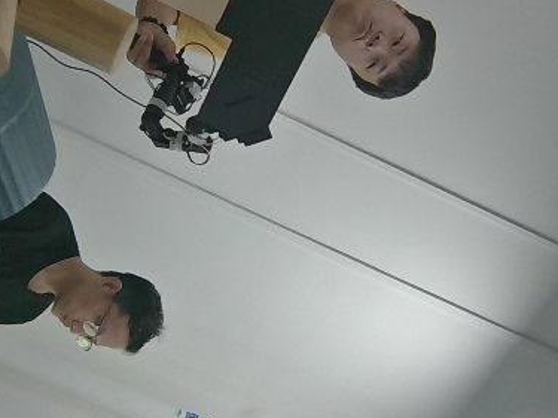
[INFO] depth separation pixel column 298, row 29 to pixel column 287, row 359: 1.96 m
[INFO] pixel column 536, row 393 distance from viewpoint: 3.12 m
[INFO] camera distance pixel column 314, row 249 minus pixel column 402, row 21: 1.27 m
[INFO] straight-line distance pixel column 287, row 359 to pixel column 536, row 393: 1.10 m
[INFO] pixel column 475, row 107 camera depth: 2.54 m
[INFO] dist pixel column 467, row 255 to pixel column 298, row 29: 1.91 m
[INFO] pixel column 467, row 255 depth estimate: 2.82 m
